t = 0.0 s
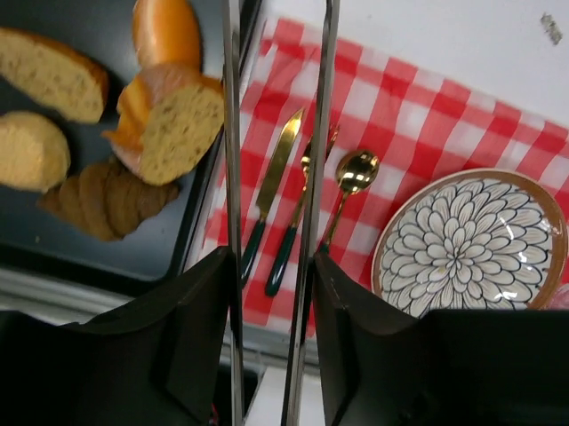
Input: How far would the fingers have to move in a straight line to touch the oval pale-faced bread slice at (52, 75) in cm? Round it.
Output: 26 centimeters
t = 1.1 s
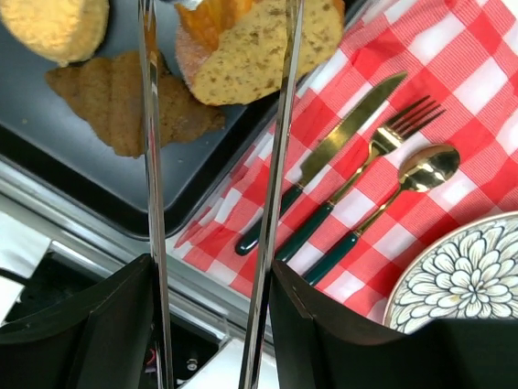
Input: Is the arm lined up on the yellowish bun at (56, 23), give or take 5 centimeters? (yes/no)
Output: No
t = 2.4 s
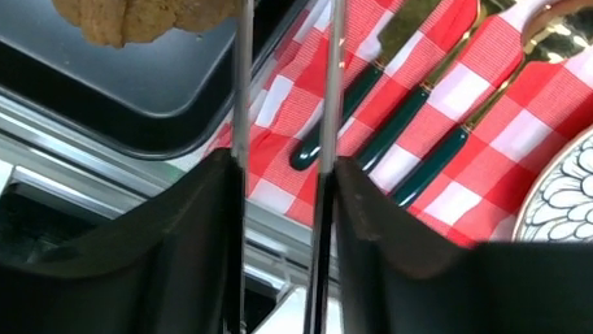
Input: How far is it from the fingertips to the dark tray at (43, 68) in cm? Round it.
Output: 19 centimeters
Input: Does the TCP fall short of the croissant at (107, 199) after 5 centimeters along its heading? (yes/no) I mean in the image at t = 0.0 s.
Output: Yes
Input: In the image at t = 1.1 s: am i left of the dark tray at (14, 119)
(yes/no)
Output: No
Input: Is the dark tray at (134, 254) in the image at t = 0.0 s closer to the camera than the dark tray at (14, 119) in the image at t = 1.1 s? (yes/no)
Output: No
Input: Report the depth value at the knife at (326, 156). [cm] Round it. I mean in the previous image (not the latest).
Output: 29 centimeters
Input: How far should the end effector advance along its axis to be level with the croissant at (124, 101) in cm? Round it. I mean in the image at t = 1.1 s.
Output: 12 centimeters
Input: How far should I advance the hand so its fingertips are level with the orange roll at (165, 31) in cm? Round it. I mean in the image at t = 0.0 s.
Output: 19 centimeters
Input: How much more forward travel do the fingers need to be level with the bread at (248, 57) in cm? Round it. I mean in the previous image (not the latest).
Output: 14 centimeters
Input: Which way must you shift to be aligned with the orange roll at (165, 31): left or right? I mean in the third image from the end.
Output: Left
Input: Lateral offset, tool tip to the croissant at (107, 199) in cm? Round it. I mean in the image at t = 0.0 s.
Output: 15 centimeters left
